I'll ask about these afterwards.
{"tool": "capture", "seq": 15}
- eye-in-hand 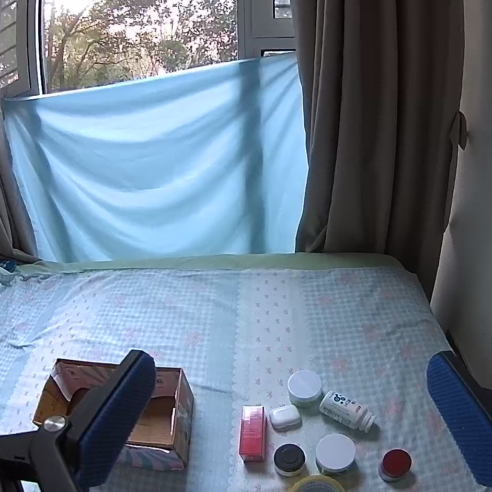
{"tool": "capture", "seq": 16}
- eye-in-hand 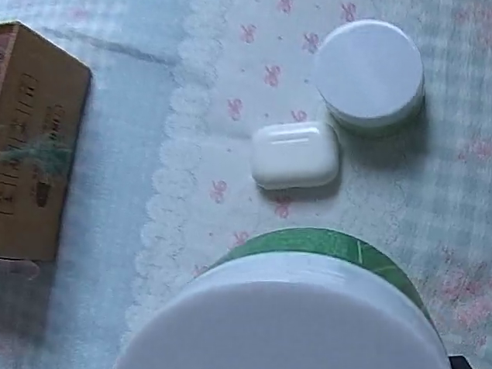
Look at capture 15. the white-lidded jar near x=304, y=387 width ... 6.9 cm
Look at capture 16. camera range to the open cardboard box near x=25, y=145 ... 30.3 cm
